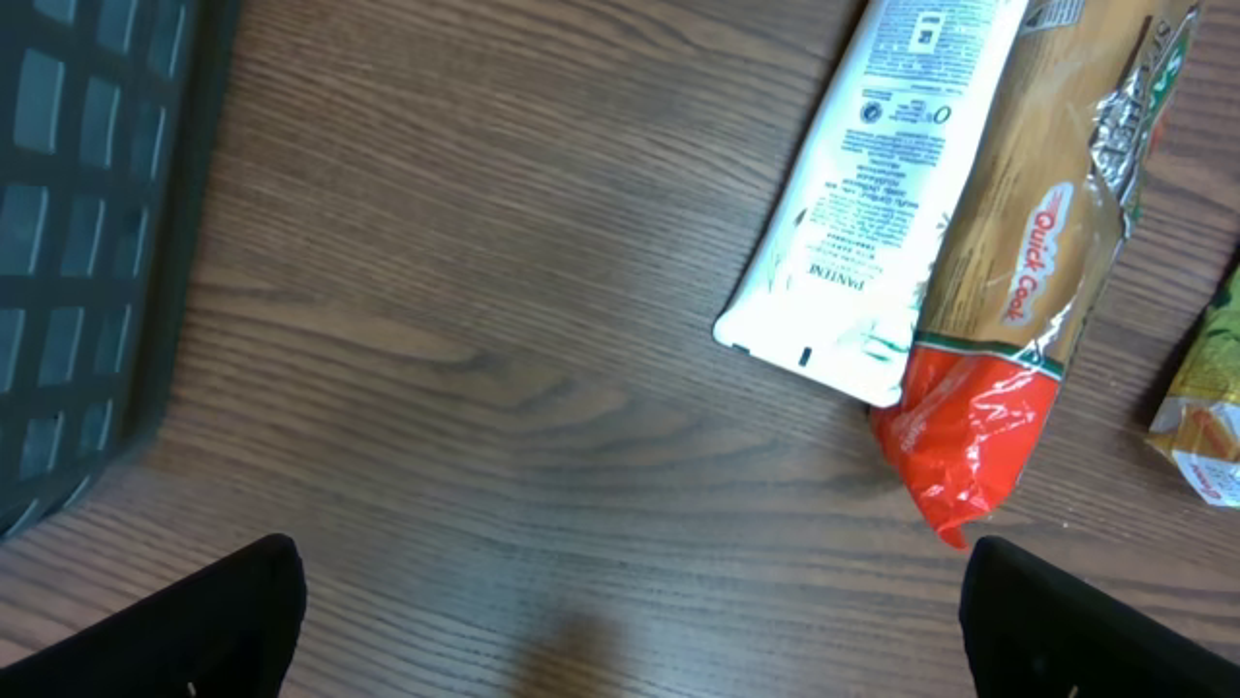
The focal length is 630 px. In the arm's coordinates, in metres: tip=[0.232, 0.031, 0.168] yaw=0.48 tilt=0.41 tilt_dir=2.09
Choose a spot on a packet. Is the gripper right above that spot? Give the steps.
Packet: at (820, 317)
Going straight down, the gripper lands at: (628, 410)
Offset right in the image: about 0.074 m
Offset up in the image: about 0.040 m
Image right, in the arm's axes = (cos(yaw), sin(yaw)) = (cos(0.48), sin(0.48)) = (0.887, 0.462)
Image up, in the arm's axes = (-sin(yaw), cos(yaw)) = (-0.462, 0.887)
Move = offset right * image right + offset up * image up = 0.074 * (0.887, 0.462) + 0.040 * (-0.462, 0.887) = (0.047, 0.070) m
Goal = tip + move = (0.232, 0.031) + (0.047, 0.070) = (0.279, 0.101) m
Distance to move = sqrt(0.047^2 + 0.070^2) = 0.084 m
Lined up (within 0.02 m)? 0.084 >= 0.02, so no
